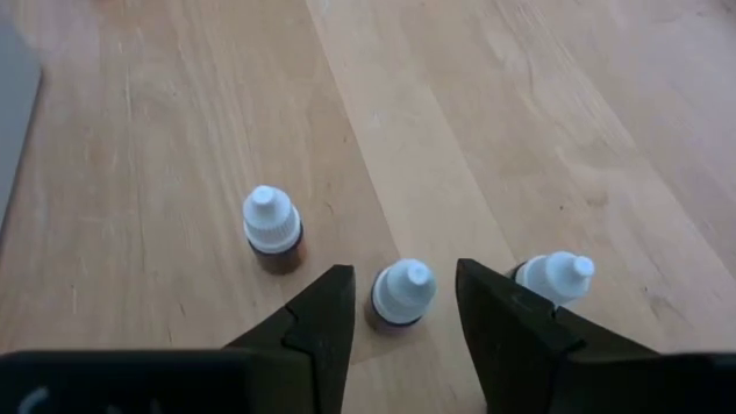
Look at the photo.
The distance from the camera to the white-capped vial at (404, 290) is 10 cm.
The surface at (658, 250) has a depth from the camera of 16 cm.
As for the surface at (128, 337) and the surface at (205, 95), the farther away is the surface at (205, 95).
The photo places the surface at (522, 377) at a depth of 7 cm.
The real-world distance between the white-capped vial at (404, 290) and the surface at (522, 377) is approximately 4 cm.
